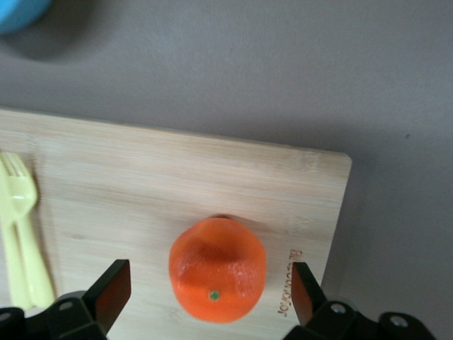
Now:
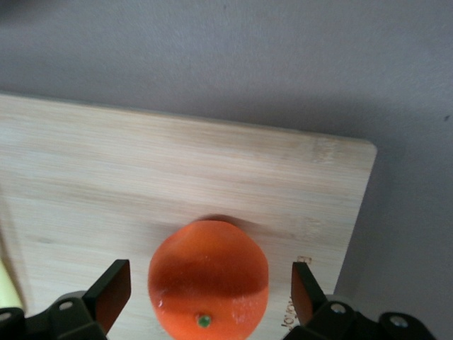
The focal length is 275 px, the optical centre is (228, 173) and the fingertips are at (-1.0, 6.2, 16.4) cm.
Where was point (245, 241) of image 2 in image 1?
[247, 234]
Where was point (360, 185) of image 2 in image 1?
[340, 190]
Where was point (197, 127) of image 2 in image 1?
[209, 142]
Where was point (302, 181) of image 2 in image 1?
[293, 186]
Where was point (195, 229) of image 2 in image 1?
[206, 225]
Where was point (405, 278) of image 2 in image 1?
[381, 270]
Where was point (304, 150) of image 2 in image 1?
[294, 161]
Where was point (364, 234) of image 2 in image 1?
[346, 231]
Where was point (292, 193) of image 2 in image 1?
[285, 196]
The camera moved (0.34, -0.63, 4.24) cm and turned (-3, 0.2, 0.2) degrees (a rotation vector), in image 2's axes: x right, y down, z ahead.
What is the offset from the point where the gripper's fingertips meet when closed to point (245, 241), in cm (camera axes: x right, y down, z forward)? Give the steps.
Match in image 1: (247, 234)
Lens distortion: small
Corrected for the turn = (247, 234) rotated by (3, -0.2, -0.2) degrees = (246, 219)
Parallax in y = 219 - 241 = -22 px
Pixels from centre = 219 - 173 = 46 px
Depth = (focal length × move down - pixels from centre × move ahead) / parallax = (275 × (-0.63) - 46 × 4.24) / (-22) = (-173.25 - 195.04) / (-22) = -368.29 / (-22) = 16.7 cm
Right of the camera = (x - centre x) × depth / focal length = (245 - 228) × 16.7 / 275 = 1.0 cm
Down from the camera = (y - centre y) × depth / focal length = (241 - 173) × 16.7 / 275 = 4.1 cm
From the fingertips = (right, down, depth) - fingertips = (1.0, 4.1, 16.7) - (-1.0, 6.2, 16.4) = (2.0, -2.1, 0.3) cm
Between the fingers? no
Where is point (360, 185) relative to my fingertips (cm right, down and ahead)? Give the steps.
Match in image 1: (340, 190)
Lens distortion: small
Corrected for the turn = (340, 190) rotated by (3, -0.2, -0.2) degrees = (339, 175)
Parallax in x = 339 - 360 = -21 px
Pixels from centre = 339 - 228 = 111 px
Depth = (focal length × move right - pixels from centre × move ahead) / parallax = (275 × 0.34 - 111 × 4.24) / (-21) = (93.5 - 470.64) / (-21) = -377.14 / (-21) = 18.0 cm
Right of the camera = (x - centre x) × depth / focal length = (360 - 228) × 18.0 / 275 = 8.6 cm
Down from the camera = (y - centre y) × depth / focal length = (185 - 173) × 18.0 / 275 = 0.8 cm
From the fingertips = (right, down, depth) - fingertips = (8.6, 0.8, 18.0) - (-1.0, 6.2, 16.4) = (9.6, -5.4, 1.6) cm
Between the fingers? no
